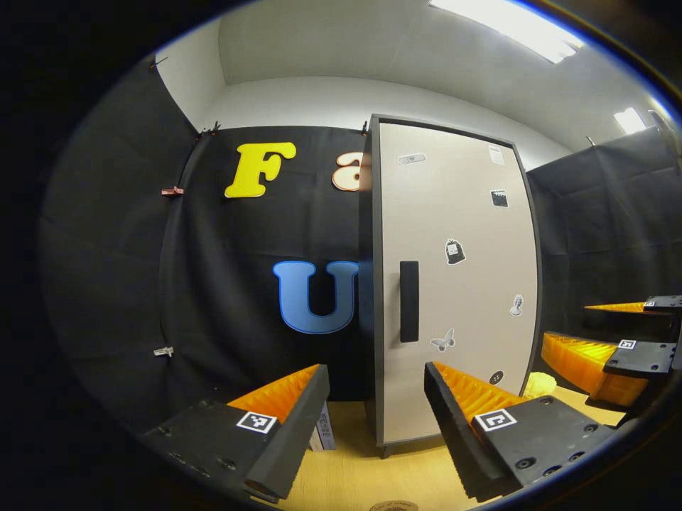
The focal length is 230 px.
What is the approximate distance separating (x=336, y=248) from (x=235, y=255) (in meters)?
0.388

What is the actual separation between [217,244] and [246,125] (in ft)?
2.393

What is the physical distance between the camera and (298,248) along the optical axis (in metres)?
0.837

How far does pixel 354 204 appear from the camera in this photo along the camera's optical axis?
908mm

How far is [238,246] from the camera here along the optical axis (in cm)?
80.2

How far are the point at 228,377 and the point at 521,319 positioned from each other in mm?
1017

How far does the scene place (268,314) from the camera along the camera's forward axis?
780 mm

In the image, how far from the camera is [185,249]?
29.39 inches

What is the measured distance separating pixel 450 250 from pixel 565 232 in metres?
1.123

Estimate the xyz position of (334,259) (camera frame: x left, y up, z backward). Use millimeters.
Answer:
(23, -16, -843)

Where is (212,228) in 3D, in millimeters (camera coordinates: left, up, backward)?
(511, 117, -789)

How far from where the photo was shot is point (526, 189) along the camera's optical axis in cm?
39.9

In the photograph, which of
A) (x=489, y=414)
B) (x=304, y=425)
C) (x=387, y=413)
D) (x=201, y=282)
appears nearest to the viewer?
(x=489, y=414)

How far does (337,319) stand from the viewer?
0.796 m

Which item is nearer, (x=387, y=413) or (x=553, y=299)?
(x=387, y=413)

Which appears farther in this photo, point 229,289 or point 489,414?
point 229,289

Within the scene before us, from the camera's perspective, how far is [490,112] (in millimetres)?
1108

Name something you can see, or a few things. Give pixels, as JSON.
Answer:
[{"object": "round coaster", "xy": [393, 506]}]
